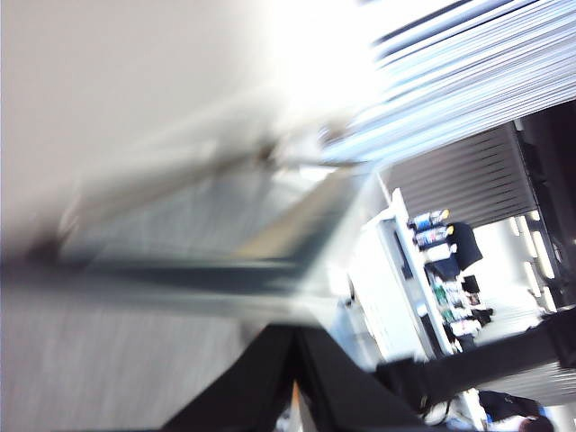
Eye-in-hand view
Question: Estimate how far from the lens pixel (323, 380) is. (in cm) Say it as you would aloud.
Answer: Eight centimetres.

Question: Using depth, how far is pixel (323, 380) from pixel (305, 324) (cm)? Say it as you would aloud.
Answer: Three centimetres.

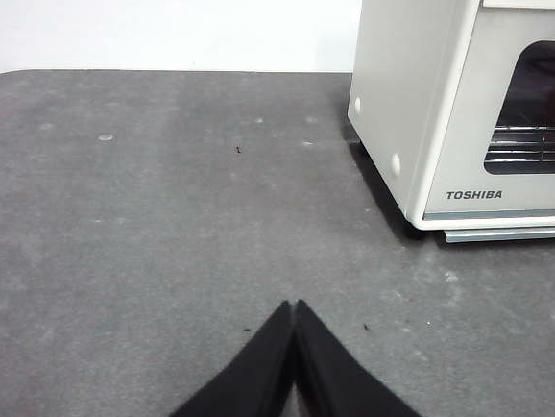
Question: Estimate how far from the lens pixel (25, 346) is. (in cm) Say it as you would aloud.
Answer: Twenty-six centimetres.

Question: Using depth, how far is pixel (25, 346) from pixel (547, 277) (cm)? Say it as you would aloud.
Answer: Thirty-five centimetres.

